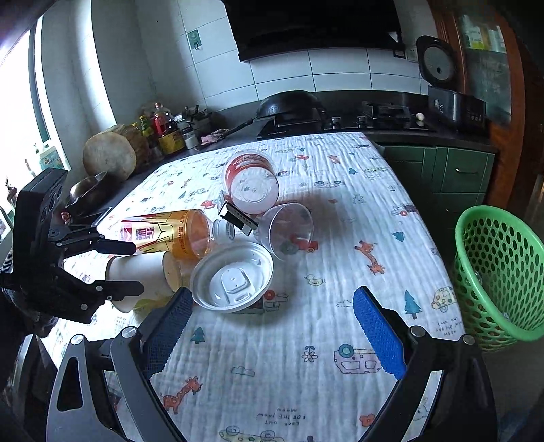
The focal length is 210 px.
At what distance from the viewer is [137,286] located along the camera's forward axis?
0.569 ft

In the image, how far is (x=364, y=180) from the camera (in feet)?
1.129

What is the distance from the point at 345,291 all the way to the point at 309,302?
0.037 m

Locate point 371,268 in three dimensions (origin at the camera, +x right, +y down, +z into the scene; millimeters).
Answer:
(108, 40, 206)

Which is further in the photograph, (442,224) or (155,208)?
(442,224)

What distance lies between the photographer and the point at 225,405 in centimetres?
12.8

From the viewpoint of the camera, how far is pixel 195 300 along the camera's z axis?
7.95 inches

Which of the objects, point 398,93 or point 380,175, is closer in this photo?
point 380,175

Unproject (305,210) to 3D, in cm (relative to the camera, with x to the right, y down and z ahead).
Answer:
(3.9, -2.4, 23.6)

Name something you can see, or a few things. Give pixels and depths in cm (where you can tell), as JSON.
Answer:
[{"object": "rice cooker", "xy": [442, 88]}, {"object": "wok", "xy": [289, 104], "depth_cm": 79.0}, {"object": "lid", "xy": [233, 277], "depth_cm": 23.4}, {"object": "green basket", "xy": [500, 275]}, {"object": "clear plastic cup", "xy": [286, 231]}]

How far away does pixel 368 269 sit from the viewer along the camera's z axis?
206 mm

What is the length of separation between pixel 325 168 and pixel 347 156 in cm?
8.4

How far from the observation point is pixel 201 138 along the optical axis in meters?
0.963

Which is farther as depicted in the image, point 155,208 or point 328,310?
point 155,208

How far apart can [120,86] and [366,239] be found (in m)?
1.353

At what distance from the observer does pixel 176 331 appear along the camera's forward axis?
0.088m

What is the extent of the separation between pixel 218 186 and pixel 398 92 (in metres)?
1.165

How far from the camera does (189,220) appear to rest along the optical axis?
9.39 inches
